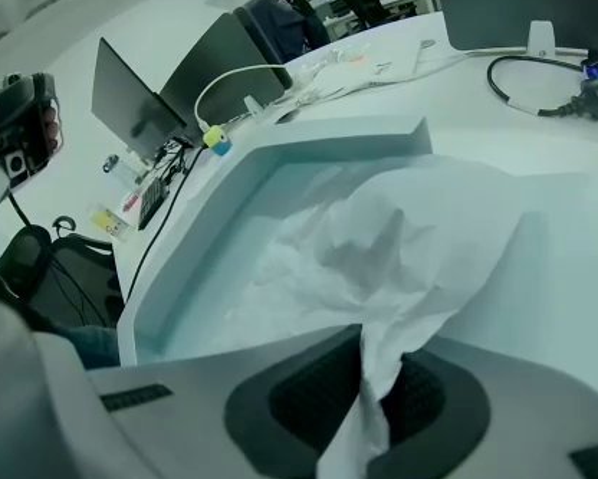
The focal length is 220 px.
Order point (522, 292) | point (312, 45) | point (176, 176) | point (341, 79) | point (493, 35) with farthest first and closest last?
point (312, 45)
point (176, 176)
point (341, 79)
point (493, 35)
point (522, 292)

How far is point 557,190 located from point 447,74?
0.25 meters

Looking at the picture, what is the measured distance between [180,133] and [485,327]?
32.64 inches

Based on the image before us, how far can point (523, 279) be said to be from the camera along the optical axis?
8.0cm

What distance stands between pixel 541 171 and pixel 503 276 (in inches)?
3.75

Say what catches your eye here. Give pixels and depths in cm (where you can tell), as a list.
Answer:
- tray (189, 262): 25.6 cm
- paper (388, 248)
- plug cable (594, 101)

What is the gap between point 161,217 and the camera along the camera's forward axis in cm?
57.4

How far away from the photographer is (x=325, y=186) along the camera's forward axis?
0.20m

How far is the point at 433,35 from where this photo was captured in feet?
1.04

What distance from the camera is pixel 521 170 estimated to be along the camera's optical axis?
103 mm

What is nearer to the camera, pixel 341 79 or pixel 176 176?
pixel 341 79

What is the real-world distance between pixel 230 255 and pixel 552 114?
1.212 ft

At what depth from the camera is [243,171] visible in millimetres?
254

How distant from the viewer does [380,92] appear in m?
0.28

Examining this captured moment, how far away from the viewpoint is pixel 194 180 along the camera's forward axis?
450 millimetres

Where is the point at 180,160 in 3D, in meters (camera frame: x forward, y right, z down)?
(0.806, -0.471, -0.290)

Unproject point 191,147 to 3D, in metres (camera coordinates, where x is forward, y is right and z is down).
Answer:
(0.899, -0.481, -0.381)

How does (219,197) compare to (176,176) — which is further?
(176,176)
